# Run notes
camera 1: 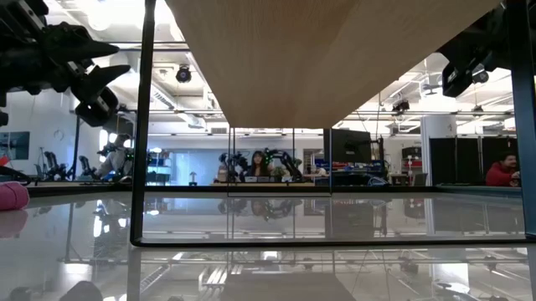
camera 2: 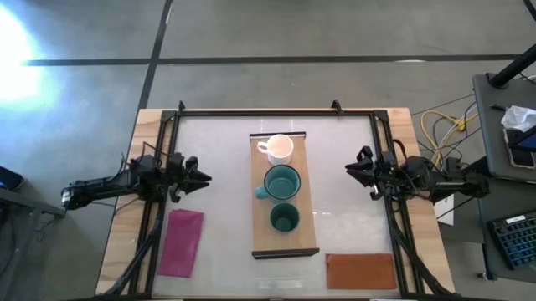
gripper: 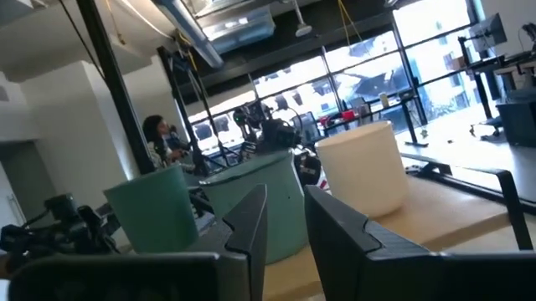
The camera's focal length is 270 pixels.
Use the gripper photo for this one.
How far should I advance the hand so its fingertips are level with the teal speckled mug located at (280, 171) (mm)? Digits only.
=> 142
